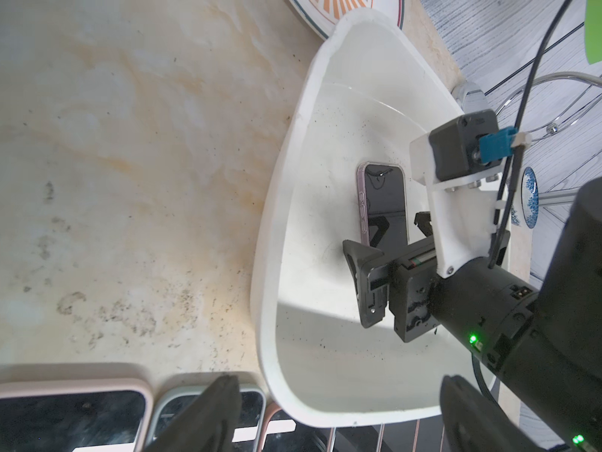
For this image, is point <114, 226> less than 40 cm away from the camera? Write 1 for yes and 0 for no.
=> 1
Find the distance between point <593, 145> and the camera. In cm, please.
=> 50.7 cm.
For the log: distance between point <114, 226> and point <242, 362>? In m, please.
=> 0.122 m.
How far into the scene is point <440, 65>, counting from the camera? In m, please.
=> 0.388 m.
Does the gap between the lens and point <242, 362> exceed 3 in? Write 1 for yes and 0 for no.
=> 1
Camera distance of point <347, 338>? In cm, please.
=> 25.1 cm.
